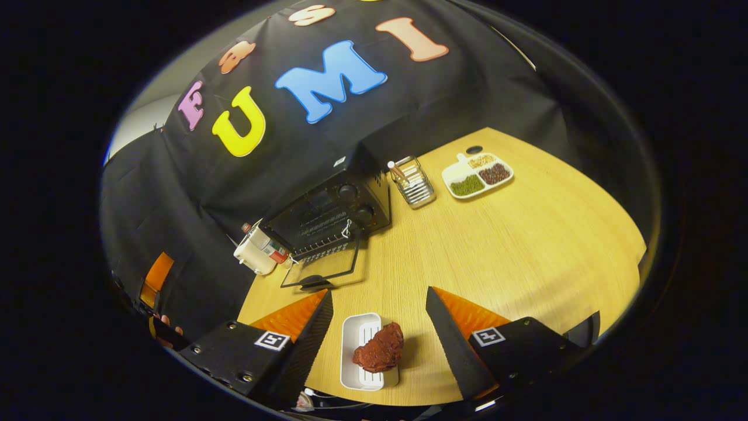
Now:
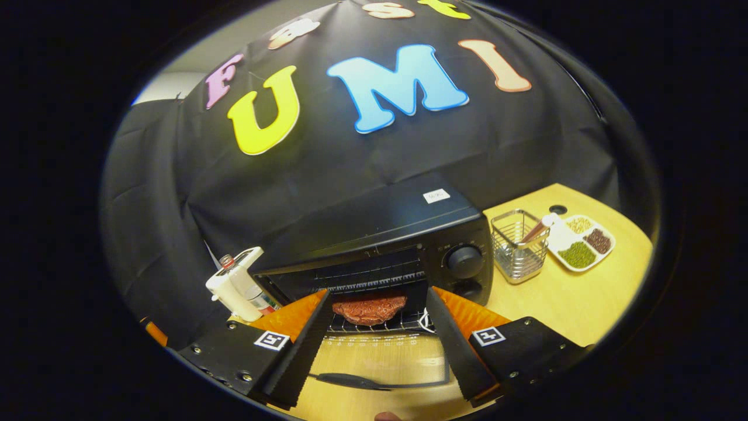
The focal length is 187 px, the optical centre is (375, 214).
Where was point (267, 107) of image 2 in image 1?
[241, 121]
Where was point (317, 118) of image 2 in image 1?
[279, 120]
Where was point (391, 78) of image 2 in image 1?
[322, 77]
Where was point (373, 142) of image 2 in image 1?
[322, 127]
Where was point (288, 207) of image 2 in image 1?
[279, 184]
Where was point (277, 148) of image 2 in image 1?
[258, 147]
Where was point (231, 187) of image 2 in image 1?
[234, 181]
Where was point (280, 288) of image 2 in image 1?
[280, 230]
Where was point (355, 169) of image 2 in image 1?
[315, 148]
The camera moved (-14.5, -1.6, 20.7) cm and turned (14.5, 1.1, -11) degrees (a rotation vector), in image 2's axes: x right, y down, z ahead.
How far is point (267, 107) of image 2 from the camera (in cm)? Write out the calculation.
Same point in image 1: (241, 121)
Lens distortion: too large to triangulate
Depth ~ 43.1 cm
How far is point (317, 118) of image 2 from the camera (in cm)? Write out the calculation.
Same point in image 1: (279, 120)
Lens distortion: too large to triangulate
Depth ~ 44.3 cm
